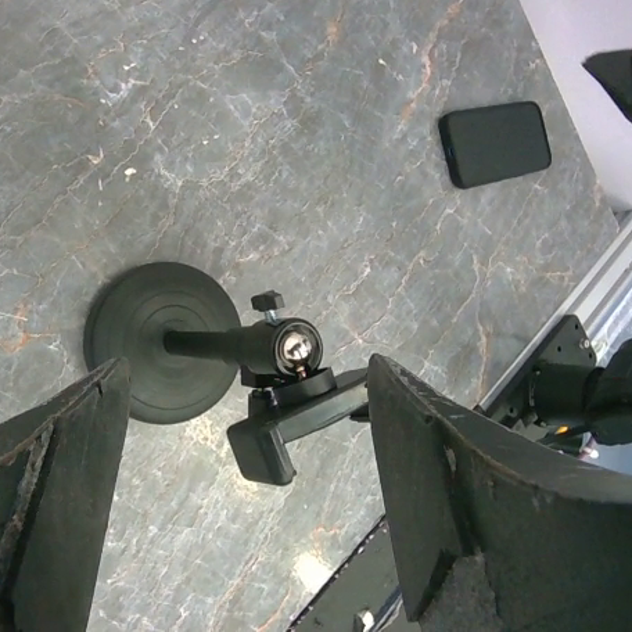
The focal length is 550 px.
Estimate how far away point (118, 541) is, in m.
0.362
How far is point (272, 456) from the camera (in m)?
0.207
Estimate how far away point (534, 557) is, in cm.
6.2
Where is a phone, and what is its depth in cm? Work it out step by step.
Position in the image: (494, 143)
Endpoints: (487, 107), (503, 179)
Size in the image = √((503 - 487)² + (179 - 107)²) = 74 px
Real size ≈ 7.4 cm
Distance = focal length × real size / size in the image = 550 × 7.4 / 74 = 55.0 cm
